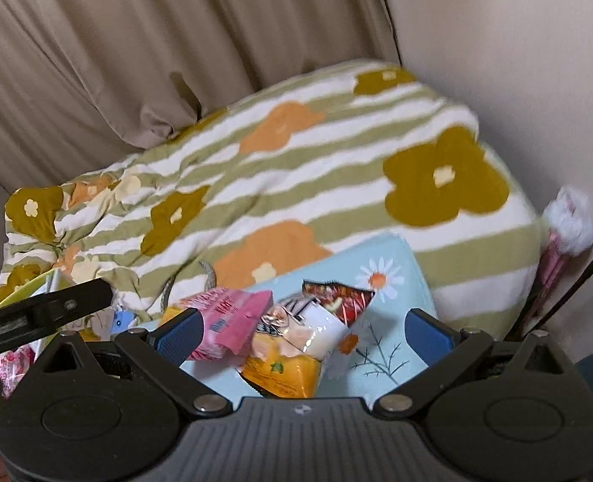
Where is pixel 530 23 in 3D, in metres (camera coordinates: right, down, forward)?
(0.491, -0.460, 0.398)

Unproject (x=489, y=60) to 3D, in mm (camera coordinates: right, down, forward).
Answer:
(508, -479, 617)

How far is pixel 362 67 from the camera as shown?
40.91 inches

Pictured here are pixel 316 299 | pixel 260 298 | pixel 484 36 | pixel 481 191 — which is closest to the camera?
pixel 316 299

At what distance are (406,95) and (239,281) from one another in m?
0.685

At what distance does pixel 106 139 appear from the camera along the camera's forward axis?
1.234 metres

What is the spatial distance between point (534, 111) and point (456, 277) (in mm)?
479

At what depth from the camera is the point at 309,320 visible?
241 millimetres

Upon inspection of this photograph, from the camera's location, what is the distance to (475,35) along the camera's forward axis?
0.610 m

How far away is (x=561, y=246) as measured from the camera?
519 millimetres

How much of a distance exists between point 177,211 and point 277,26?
2.750ft

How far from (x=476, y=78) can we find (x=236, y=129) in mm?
773

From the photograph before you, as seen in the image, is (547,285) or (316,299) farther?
(547,285)

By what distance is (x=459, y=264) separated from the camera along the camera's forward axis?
48.9cm

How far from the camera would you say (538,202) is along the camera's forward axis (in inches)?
26.43

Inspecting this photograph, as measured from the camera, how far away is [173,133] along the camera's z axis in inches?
46.72

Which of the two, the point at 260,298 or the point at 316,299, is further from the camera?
the point at 260,298

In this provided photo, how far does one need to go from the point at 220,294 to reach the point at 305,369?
5.44 inches

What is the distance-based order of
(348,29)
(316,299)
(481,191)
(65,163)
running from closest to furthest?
(316,299), (481,191), (348,29), (65,163)

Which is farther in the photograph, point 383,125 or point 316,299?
point 383,125

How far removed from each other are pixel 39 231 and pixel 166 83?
790 mm

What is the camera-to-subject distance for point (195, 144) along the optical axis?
3.352 feet

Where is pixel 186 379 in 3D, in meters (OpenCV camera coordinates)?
(-0.026, 0.033, 0.066)
